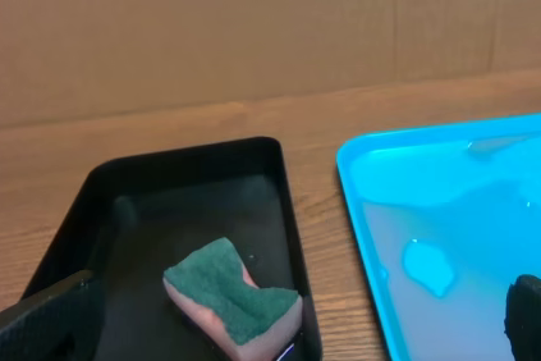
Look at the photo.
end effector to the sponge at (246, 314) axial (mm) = 113
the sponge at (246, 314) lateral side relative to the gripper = left
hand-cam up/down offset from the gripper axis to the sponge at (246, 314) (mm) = 132 down
